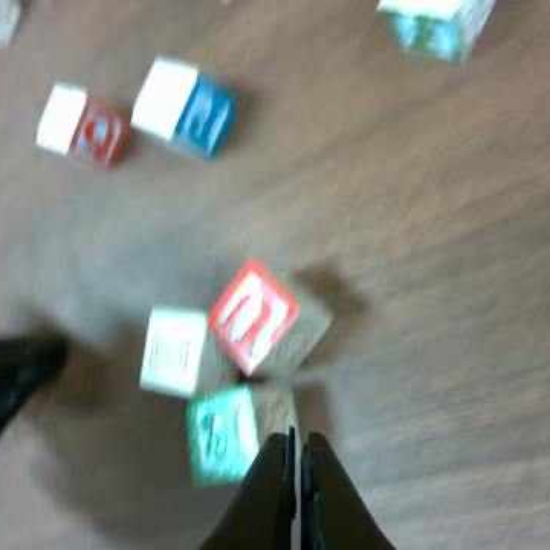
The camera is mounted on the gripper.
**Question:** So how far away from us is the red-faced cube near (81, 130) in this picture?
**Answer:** Close to 25.4 centimetres.

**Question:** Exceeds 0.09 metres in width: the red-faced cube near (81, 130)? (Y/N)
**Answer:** N

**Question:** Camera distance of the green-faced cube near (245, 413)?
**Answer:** Looks like 17.4 centimetres.

